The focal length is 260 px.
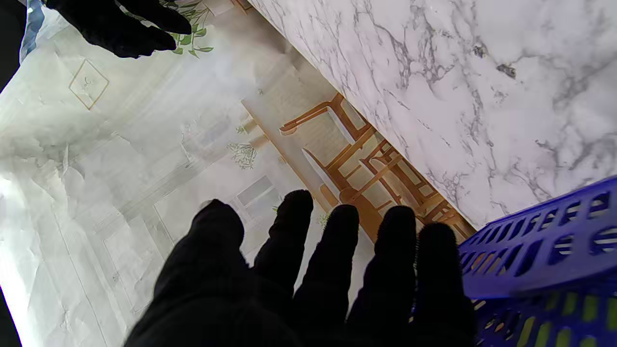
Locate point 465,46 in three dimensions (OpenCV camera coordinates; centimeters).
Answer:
(12.4, -10.5, 19.8)

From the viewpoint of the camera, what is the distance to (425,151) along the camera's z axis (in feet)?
1.24

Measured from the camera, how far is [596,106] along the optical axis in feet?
0.48

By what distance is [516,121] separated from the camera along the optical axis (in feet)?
0.67

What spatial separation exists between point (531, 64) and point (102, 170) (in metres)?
0.94

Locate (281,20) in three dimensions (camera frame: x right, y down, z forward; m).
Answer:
(-0.047, -0.351, 0.563)

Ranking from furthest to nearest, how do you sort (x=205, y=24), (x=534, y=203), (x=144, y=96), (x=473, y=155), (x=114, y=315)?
(x=144, y=96) > (x=205, y=24) > (x=114, y=315) > (x=473, y=155) > (x=534, y=203)

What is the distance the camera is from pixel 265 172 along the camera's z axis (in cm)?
71.0

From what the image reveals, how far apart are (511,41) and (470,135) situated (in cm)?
11.3

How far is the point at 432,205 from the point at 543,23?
54.3 centimetres

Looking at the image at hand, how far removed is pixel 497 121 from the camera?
221mm

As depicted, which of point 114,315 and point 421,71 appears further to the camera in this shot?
point 114,315

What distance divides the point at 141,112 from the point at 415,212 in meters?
0.83

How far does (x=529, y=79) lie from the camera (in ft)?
0.56

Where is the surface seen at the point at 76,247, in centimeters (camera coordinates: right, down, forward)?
(-61.5, 17.2, 70.7)

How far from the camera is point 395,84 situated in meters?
0.33

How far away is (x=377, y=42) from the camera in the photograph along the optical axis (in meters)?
0.30

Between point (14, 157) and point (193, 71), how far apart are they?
2.187 feet

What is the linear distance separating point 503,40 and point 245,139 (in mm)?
642

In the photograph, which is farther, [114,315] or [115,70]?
[115,70]

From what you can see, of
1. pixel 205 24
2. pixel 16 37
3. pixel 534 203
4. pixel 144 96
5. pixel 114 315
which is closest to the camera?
pixel 534 203

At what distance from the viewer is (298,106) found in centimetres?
73.3

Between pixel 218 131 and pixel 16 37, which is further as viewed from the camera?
pixel 16 37
